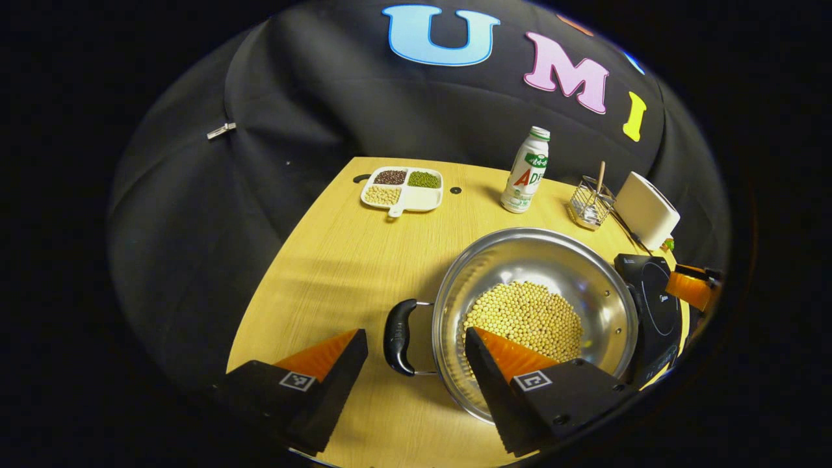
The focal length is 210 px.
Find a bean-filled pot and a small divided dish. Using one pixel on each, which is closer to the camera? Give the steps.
Bean-filled pot: pixel (521, 254), depth ≈ 25.9 cm
Small divided dish: pixel (420, 199), depth ≈ 39.3 cm
Compare the depths: 25.9 < 39.3
Closer: bean-filled pot
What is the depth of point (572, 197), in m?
0.412
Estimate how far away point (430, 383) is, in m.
0.177
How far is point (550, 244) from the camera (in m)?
0.244
